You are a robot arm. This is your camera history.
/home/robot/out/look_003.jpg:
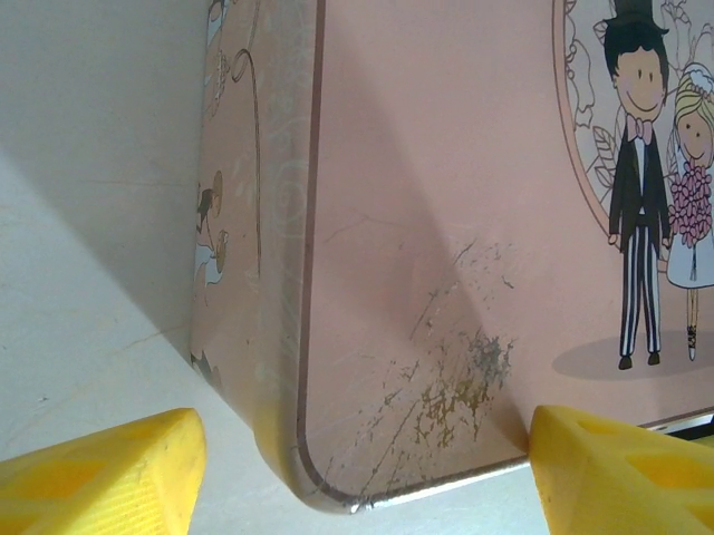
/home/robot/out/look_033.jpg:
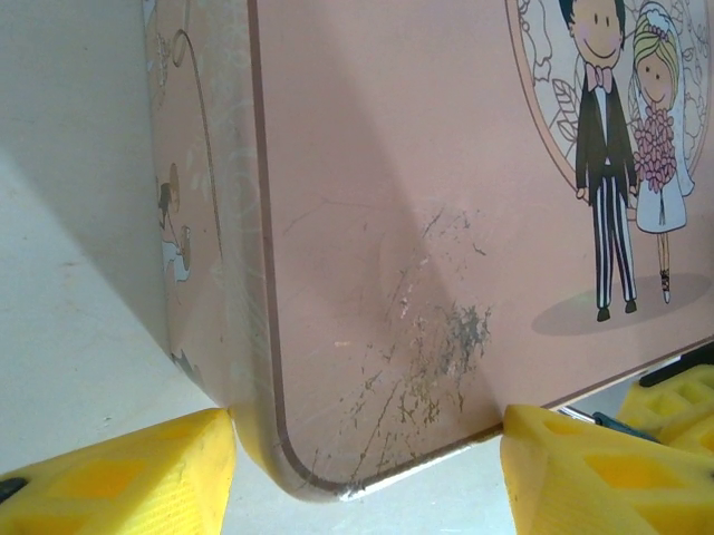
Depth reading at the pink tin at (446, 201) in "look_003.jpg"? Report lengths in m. 0.083 m
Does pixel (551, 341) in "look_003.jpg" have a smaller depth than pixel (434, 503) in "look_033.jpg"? yes
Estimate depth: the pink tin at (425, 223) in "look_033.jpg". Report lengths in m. 0.093 m
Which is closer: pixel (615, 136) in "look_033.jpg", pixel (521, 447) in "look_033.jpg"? pixel (521, 447) in "look_033.jpg"
